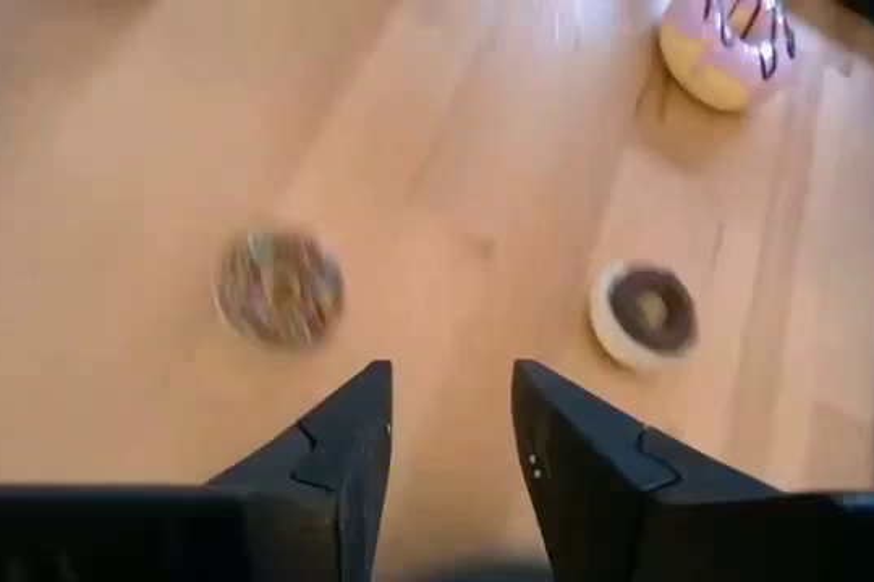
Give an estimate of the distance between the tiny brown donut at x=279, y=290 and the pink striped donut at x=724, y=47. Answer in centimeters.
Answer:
About 27.1 cm, straight-line.
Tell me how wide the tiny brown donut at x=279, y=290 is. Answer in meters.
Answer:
About 0.053 m.
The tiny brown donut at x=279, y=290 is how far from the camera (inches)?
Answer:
The depth is 8.8 in.
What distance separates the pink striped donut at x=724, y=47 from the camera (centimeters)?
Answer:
Roughly 28.3 cm.
